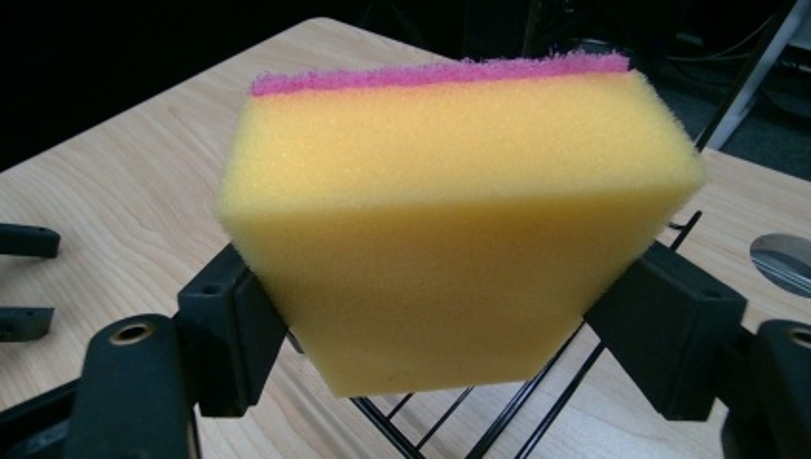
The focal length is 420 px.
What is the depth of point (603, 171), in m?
0.050
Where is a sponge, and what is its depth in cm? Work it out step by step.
Position in the image: (450, 217)
Opposite edges: (233, 240), (674, 212)
Size in pixels = sqrt((674 - 233)^2 + (240 - 212)^2) = 442 px
Real size ≈ 5.9 cm
Depth = focal length * real size / size in pixels = 420 * 5.9 / 442 = 5.6 cm
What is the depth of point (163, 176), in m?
0.357
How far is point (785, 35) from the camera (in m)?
1.108
